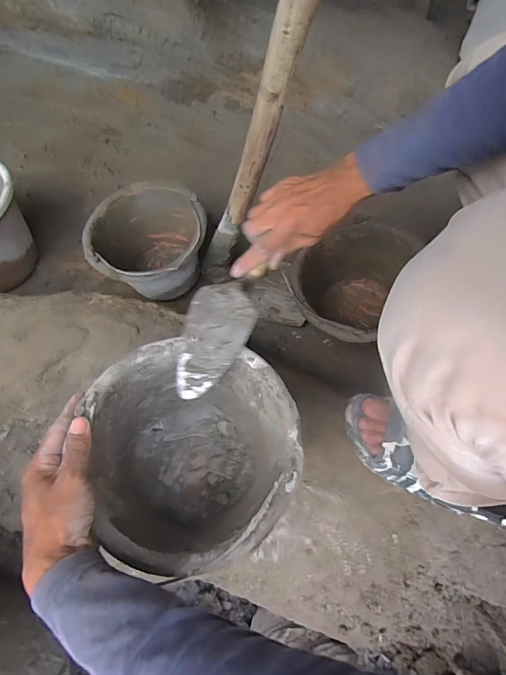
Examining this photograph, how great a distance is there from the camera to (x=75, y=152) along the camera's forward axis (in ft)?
3.559

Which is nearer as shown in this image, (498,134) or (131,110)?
(498,134)

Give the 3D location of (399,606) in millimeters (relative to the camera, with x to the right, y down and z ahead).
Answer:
(254, 466, 660)

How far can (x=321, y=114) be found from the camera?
3.322ft

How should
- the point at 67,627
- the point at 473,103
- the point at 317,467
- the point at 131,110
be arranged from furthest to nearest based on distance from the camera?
the point at 131,110 → the point at 317,467 → the point at 473,103 → the point at 67,627

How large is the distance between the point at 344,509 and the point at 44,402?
1.661 ft

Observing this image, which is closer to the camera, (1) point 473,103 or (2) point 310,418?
(1) point 473,103

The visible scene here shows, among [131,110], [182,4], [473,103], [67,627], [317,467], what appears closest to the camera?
[67,627]

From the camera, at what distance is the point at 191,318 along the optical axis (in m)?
0.472

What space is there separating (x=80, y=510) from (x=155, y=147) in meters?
1.036

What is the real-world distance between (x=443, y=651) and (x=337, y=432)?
45.9 cm

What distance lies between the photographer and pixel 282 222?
47.6 centimetres

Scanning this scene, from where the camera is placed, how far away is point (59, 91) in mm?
1161

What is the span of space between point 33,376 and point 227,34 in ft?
3.313

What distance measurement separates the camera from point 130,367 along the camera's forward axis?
453mm

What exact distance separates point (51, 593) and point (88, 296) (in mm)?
506

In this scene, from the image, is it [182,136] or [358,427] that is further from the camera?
[182,136]

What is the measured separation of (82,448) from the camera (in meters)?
0.380

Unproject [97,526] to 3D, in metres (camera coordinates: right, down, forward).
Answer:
(-0.150, 0.182, 0.364)

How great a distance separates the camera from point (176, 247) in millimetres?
931

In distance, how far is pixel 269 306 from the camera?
34.19 inches

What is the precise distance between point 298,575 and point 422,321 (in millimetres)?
657

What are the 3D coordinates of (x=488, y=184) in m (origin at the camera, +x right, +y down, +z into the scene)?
(0.277, -0.180, 0.454)
